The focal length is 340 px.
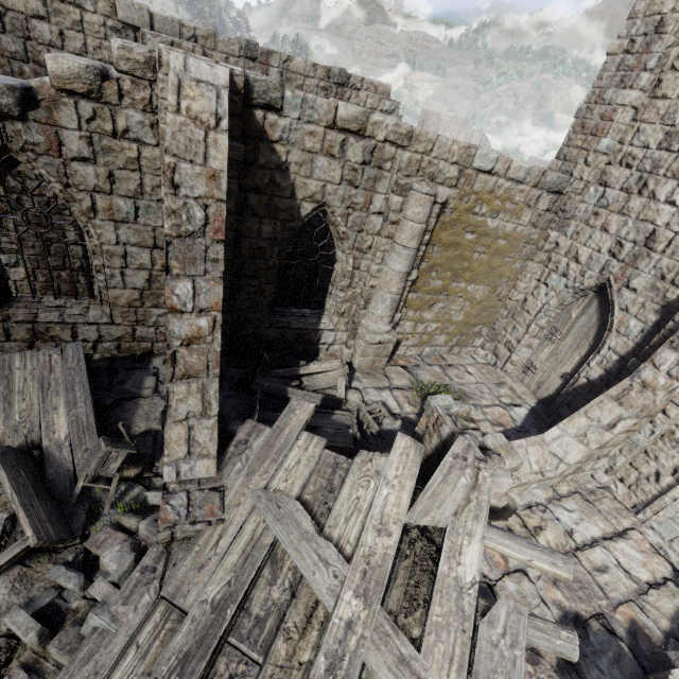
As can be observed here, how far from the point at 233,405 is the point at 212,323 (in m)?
3.28

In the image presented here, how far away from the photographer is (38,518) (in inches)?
184

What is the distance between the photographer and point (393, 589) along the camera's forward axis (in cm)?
404

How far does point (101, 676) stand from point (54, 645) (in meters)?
0.73

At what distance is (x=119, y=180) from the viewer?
6.07m

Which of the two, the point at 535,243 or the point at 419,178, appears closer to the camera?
the point at 419,178

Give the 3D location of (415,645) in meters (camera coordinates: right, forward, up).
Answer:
(0.82, 3.67, -3.31)

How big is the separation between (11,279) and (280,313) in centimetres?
793

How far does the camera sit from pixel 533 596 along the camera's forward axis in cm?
582

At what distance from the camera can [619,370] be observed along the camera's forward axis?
8.37m

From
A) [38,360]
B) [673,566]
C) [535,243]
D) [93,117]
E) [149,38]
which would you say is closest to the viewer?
[93,117]

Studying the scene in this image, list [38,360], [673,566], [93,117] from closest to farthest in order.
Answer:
[93,117], [38,360], [673,566]

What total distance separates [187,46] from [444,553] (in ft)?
37.0

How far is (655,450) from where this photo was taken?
25.1ft

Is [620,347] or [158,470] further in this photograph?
[620,347]

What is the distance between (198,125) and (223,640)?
6.12m

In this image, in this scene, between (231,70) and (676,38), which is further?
(676,38)

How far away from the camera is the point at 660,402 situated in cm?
700

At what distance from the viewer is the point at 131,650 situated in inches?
149

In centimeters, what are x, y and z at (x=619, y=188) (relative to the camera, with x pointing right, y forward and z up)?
(697, 847, 377)

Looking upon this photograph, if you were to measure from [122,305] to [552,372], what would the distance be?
11654 mm

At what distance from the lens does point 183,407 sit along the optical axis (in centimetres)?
496

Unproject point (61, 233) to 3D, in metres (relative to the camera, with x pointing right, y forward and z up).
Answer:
(-7.81, 9.52, 2.96)
